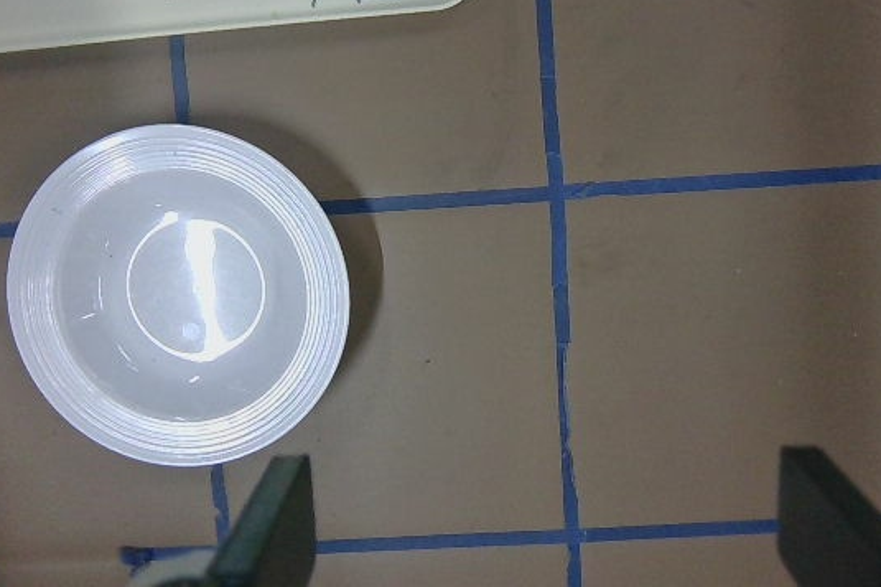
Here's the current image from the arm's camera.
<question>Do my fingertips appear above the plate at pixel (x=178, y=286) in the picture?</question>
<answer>No.</answer>
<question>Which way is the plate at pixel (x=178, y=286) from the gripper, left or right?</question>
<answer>The plate at pixel (x=178, y=286)? left.</answer>
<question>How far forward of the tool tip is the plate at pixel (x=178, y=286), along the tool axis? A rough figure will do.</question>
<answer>35 centimetres in the pointing direction.</answer>
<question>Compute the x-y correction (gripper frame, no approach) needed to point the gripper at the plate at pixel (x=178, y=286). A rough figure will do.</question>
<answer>It's 22 centimetres left and 5 centimetres down in the gripper's frame.</answer>
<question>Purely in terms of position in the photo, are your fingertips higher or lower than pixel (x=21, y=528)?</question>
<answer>The fingertips are higher in the photo.</answer>
